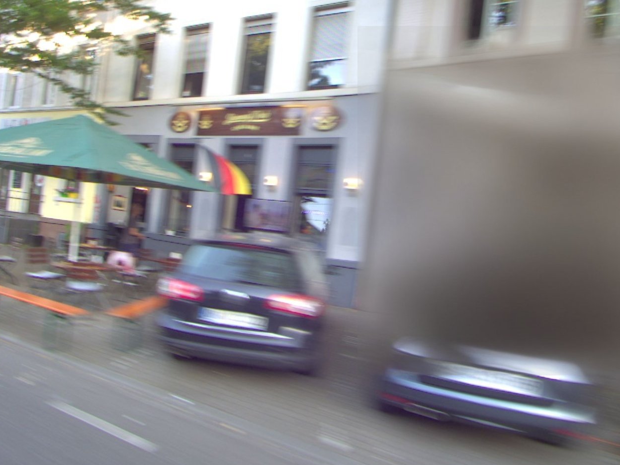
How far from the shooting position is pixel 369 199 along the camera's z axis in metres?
10.9

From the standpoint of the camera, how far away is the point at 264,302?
4.63 meters

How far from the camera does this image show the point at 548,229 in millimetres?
9150

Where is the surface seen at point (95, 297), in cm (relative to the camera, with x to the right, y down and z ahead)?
(-369, 108, 828)

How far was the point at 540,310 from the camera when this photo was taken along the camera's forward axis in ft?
12.7

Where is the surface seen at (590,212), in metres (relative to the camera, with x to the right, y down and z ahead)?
(5.25, -0.36, 9.41)

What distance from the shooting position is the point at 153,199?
14066 mm

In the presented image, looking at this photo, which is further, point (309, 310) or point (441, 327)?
point (309, 310)

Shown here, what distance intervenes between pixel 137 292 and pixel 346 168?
5176 mm

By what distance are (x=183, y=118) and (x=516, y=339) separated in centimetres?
1187

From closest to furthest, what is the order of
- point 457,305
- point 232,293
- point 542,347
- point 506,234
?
point 542,347
point 457,305
point 232,293
point 506,234

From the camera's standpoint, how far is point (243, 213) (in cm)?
1772

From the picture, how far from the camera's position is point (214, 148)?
36.2 feet

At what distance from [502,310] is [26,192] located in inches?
705

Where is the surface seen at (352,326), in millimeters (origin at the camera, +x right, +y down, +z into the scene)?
(733, 1583, 8576)

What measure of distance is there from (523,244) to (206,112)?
8.57 m

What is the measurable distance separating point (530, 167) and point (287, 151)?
540 centimetres

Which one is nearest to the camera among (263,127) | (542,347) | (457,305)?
(542,347)

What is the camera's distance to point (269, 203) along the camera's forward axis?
12.0 m

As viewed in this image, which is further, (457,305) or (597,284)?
(597,284)

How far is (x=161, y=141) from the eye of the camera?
46.3 feet

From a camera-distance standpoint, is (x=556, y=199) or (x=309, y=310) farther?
(x=556, y=199)

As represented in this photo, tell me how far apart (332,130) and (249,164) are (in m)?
2.53
